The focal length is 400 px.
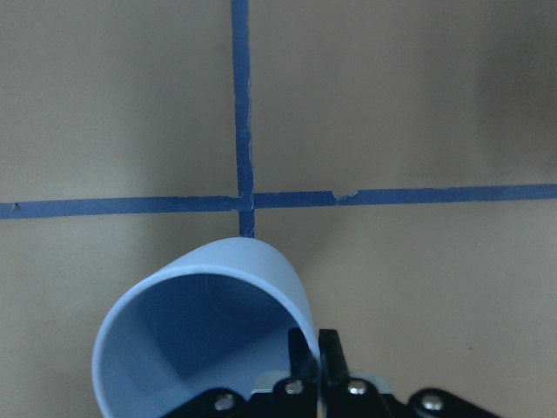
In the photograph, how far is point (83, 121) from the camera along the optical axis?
9.31 inches

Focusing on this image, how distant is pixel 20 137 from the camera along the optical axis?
0.236 metres

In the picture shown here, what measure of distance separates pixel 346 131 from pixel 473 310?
0.489 ft

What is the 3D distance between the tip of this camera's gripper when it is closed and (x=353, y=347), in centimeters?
12.3

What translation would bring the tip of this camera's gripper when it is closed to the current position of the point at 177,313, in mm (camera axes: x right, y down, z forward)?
(-64, -6, 43)

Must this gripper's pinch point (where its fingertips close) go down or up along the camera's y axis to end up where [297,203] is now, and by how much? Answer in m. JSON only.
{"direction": "up", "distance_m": 0.062}

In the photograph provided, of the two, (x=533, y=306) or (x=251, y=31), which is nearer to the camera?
(x=251, y=31)

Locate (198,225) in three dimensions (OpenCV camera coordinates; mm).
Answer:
(-51, 10, 252)

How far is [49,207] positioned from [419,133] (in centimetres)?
23.1

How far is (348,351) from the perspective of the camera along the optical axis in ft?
0.896

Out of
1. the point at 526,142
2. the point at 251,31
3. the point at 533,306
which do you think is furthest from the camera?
the point at 533,306

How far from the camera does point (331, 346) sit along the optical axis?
0.467 feet

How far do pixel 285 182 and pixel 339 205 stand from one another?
38 mm

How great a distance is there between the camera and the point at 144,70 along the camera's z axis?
23.4 centimetres

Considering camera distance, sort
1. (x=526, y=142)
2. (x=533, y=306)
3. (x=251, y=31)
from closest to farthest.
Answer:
(x=251, y=31), (x=526, y=142), (x=533, y=306)

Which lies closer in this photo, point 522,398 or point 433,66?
point 433,66

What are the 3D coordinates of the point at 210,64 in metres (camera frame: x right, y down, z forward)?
(-0.041, -0.085, 0.235)

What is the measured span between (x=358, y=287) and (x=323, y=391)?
0.468 ft

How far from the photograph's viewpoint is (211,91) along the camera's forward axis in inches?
9.37

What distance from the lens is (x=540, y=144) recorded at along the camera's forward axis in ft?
0.839

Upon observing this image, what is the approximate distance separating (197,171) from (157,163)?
2.5 cm

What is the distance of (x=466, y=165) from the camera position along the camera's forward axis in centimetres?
25.5

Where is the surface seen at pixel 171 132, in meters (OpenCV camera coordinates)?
(-0.065, -0.046, 0.241)

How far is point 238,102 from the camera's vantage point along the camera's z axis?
240mm

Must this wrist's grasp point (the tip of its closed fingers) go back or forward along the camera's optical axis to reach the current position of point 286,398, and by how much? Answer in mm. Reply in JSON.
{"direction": "back", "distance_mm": 51}

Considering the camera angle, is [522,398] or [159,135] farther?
[522,398]

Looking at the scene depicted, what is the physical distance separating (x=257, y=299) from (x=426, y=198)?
0.406 feet
